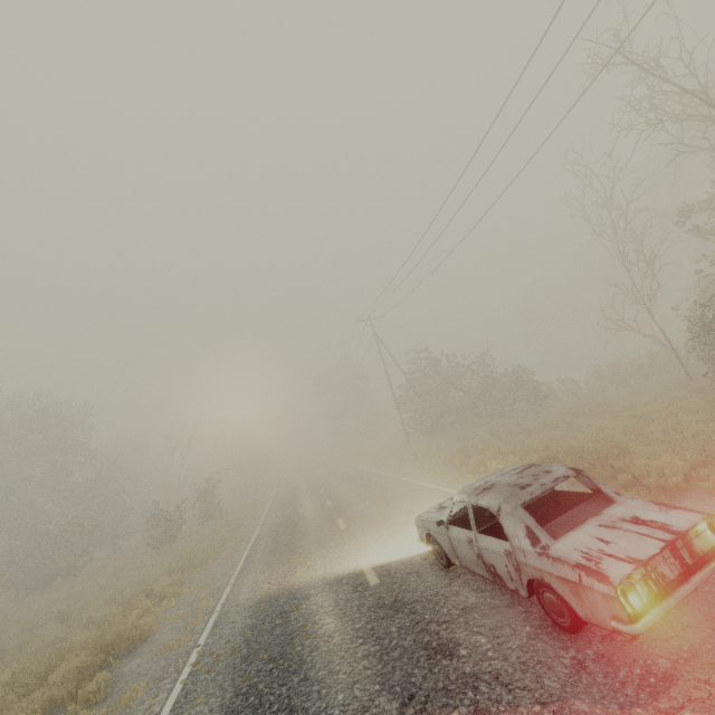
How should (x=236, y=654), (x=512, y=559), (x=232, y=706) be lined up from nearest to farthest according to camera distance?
(x=512, y=559), (x=232, y=706), (x=236, y=654)

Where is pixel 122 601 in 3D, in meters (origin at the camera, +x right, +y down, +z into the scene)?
(-8.09, 8.40, 12.30)

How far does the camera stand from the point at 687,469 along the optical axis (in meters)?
6.72

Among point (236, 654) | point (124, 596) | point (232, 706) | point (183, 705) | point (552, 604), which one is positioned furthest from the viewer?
point (124, 596)

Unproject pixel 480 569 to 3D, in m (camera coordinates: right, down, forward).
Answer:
(1.77, 3.03, 5.12)

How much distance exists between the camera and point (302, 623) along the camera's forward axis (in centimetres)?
629

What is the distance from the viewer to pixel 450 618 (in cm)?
489

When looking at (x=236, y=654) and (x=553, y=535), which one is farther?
(x=236, y=654)

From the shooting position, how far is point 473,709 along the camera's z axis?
3383 millimetres

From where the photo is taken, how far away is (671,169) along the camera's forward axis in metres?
31.3

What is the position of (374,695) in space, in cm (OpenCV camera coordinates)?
(19, 380, 402)

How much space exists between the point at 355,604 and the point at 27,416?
31247mm

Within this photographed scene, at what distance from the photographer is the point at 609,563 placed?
11.2ft

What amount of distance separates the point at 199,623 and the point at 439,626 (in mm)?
6934

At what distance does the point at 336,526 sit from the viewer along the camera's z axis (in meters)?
12.0

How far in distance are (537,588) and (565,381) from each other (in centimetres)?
2356

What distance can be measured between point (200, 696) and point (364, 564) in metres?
3.57

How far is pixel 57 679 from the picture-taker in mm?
7262

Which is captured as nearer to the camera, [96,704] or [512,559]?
[512,559]

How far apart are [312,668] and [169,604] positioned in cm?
863

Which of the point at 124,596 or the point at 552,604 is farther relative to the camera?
the point at 124,596

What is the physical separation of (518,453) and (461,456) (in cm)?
322

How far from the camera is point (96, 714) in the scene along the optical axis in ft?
20.5
